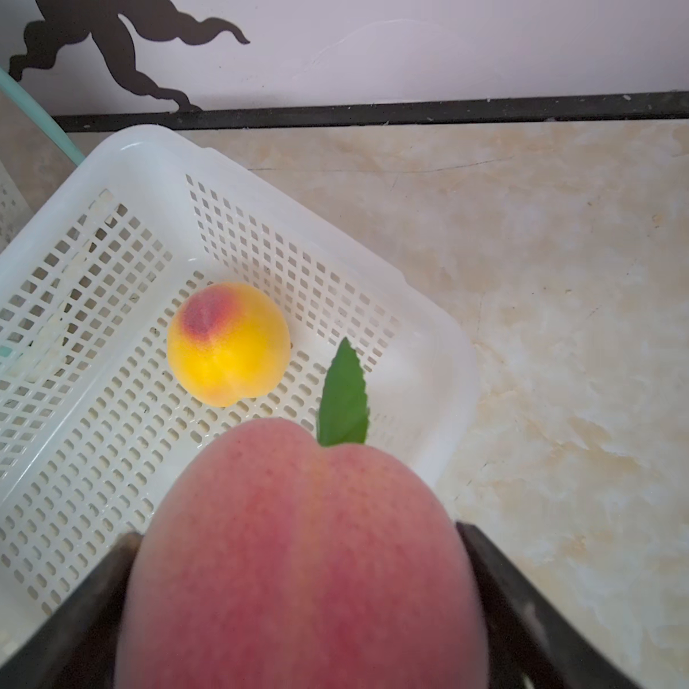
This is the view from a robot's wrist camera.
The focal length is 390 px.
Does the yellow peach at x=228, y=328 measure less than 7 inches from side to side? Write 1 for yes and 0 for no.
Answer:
1
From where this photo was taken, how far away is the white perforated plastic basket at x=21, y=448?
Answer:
11.6 inches
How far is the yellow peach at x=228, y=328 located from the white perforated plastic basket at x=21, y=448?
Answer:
7.7 inches
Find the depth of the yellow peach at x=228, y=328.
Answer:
9.3 inches
